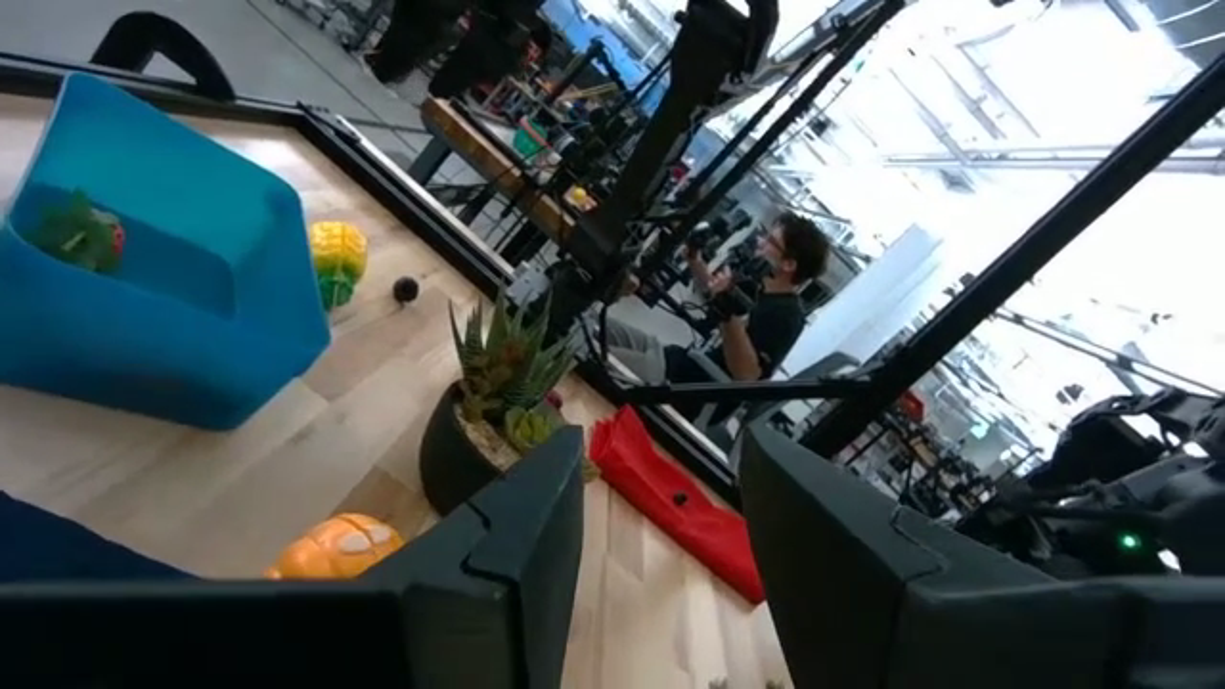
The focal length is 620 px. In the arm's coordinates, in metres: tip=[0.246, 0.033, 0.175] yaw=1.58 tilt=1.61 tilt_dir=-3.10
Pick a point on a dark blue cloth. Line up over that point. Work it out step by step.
Dark blue cloth: pixel (52, 552)
Going straight down, the gripper lands: below the picture
Error right in the picture ≈ -0.099 m
Error up in the picture ≈ 0.079 m
Picture right, in the arm's axes = (cos(yaw), sin(yaw)) = (cos(1.58), sin(1.58)) = (-0.009, 1.000)
Picture up, in the arm's axes = (-sin(yaw), cos(yaw)) = (-1.000, -0.009)
Move = error right · picture right + error up · picture up = -0.099 · (-0.009, 1.000) + 0.079 · (-1.000, -0.009) = (-0.078, -0.100) m
Goal = tip + move = (0.246, 0.033) + (-0.078, -0.100) = (0.168, -0.067) m
Length of the move = √((-0.078)² + (-0.100)²) = 0.127 m
Lined up already (within 0.02 m)? 0.127 ≥ 0.02, so no
